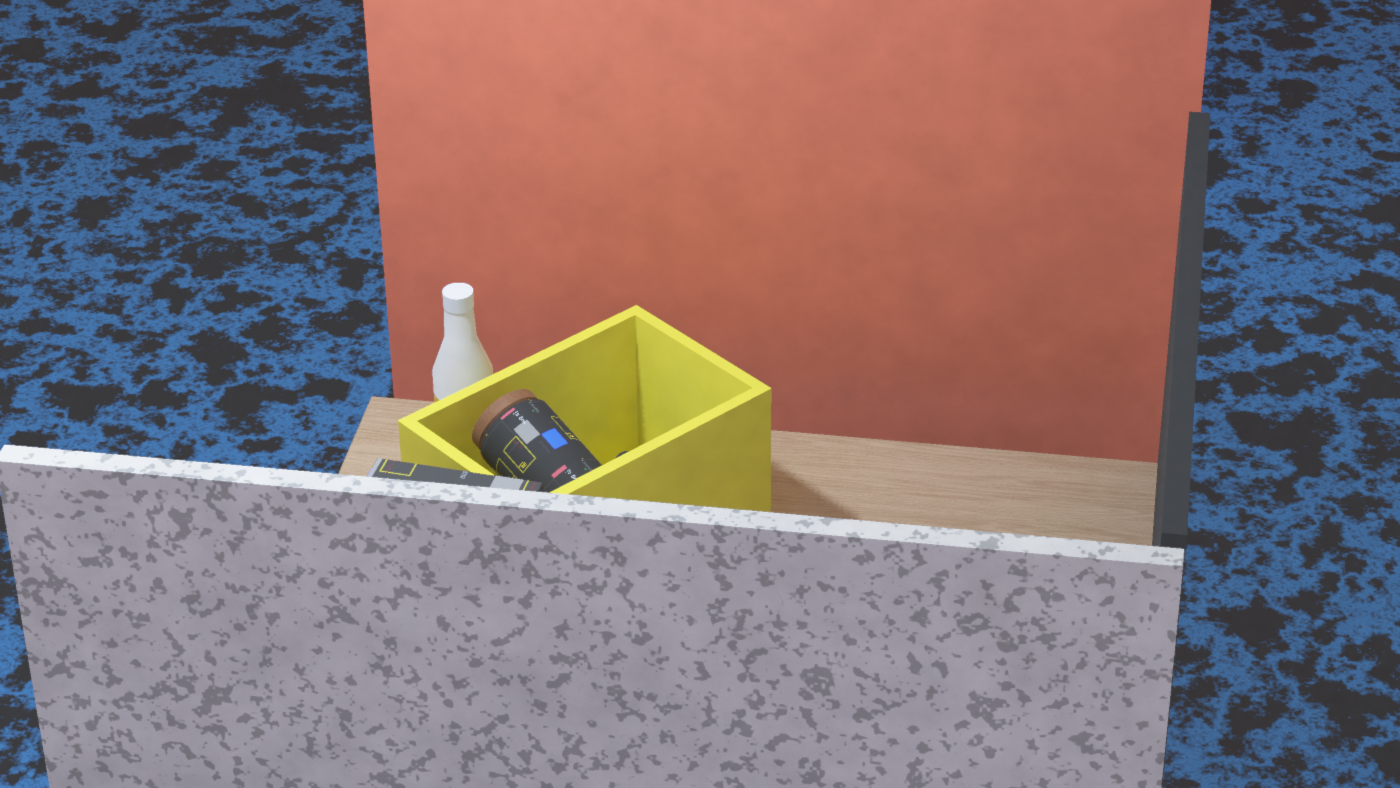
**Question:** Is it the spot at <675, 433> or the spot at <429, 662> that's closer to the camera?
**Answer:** Of the spot at <675, 433> and the spot at <429, 662>, nearest the camera position is the spot at <429, 662>.

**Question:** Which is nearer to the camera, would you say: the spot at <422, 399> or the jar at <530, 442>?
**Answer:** Measured from the camera, the closer of the spot at <422, 399> and the jar at <530, 442> is the jar at <530, 442>.

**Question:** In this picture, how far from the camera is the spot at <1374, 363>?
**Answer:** The distance from the camera to the spot at <1374, 363> is 4.75 metres.

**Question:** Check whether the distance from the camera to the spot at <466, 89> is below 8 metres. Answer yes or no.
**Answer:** yes

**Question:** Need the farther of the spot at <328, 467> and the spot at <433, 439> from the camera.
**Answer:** Seen from the camera, of the spot at <328, 467> and the spot at <433, 439> the further one is the spot at <328, 467>.

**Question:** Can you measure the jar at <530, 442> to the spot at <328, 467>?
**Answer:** The spot at <328, 467> lies at a distance from the jar at <530, 442> of about 1.62 metres.

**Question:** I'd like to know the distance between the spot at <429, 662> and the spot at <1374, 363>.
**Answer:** In the real scene, the spot at <429, 662> and the spot at <1374, 363> are separated by 2.73 metres, point to point.

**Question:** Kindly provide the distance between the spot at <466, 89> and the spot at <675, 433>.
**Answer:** As the crow flies, the spot at <466, 89> to the spot at <675, 433> is 0.49 metres.

